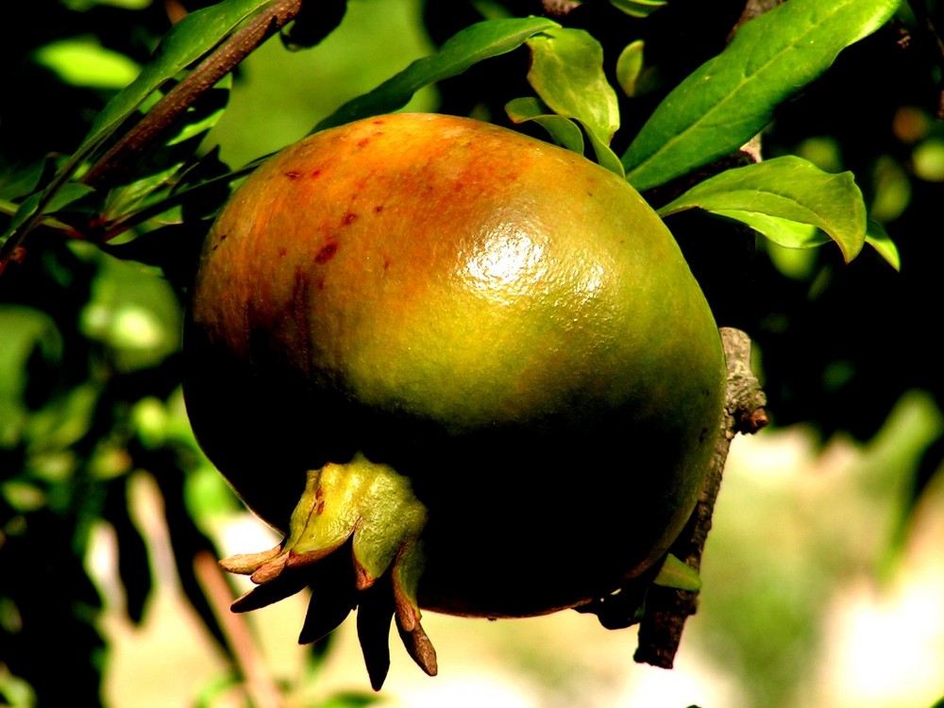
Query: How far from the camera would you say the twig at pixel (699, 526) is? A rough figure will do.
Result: 12 inches.
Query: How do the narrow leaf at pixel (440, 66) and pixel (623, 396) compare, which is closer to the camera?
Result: Pixel (623, 396).
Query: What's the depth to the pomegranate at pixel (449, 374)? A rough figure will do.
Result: 10 inches.
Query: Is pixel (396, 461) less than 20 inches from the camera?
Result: Yes.
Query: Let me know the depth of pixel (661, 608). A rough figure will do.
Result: 12 inches.
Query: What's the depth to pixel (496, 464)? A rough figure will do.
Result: 10 inches.
